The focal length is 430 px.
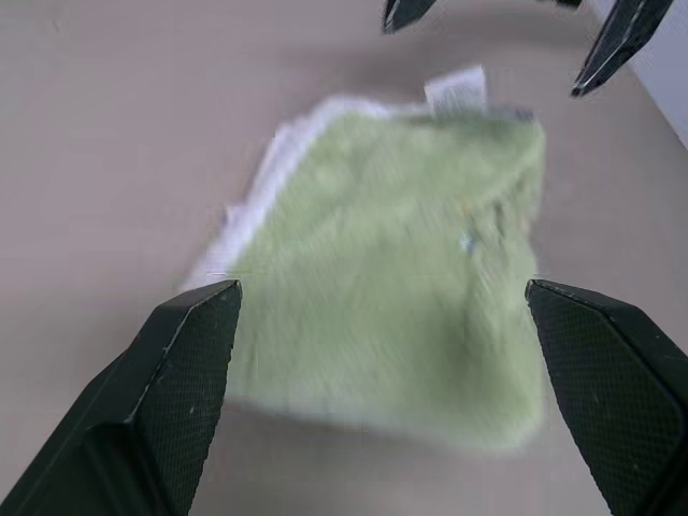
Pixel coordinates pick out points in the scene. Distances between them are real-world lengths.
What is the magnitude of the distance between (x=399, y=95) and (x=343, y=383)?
0.191m

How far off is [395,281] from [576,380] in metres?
0.085

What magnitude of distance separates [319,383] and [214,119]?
17.9cm

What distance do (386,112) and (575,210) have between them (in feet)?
0.376

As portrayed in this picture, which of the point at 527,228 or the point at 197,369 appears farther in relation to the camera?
the point at 527,228

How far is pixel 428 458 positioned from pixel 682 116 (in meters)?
0.271

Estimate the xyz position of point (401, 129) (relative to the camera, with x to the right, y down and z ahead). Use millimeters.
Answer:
(32, -72, 232)

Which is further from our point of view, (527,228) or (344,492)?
(527,228)

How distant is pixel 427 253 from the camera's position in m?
0.172

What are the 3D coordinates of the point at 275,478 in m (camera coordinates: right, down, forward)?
(-0.019, 0.062, 0.118)

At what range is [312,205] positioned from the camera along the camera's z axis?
19.2 cm

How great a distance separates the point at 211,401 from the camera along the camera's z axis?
0.270 feet

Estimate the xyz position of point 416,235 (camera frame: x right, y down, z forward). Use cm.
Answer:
(3.0, -1.0, 17.7)

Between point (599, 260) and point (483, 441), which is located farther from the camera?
point (599, 260)

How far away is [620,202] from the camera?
0.210 meters

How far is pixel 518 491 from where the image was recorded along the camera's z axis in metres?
0.119

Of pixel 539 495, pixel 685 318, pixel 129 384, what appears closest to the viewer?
pixel 129 384

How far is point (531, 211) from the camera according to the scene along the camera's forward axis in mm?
200

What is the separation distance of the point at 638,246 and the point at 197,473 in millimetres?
203

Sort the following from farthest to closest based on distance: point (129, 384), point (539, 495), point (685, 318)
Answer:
point (685, 318)
point (539, 495)
point (129, 384)

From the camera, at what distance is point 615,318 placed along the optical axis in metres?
0.072

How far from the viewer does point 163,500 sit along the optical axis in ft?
0.207

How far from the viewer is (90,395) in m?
0.061
